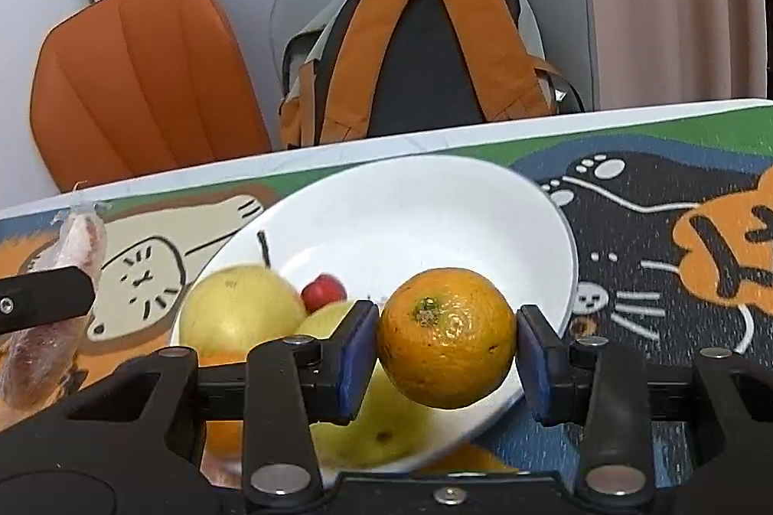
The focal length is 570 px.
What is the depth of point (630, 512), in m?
0.053
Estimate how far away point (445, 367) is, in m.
0.119
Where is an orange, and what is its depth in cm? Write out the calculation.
Location: (448, 327)
Endpoints: (410, 278), (483, 396)
Apparent size = √((483 - 410)² + (396 - 278)²) = 139 px
Real size ≈ 3.2 cm
Distance from the camera = focal length · real size / apparent size = 570 · 3.2 / 139 = 13.1 cm
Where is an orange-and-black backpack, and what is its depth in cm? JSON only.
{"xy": [418, 47], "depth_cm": 65.2}
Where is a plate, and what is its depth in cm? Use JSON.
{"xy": [379, 223], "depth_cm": 32.7}
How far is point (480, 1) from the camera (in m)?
0.632
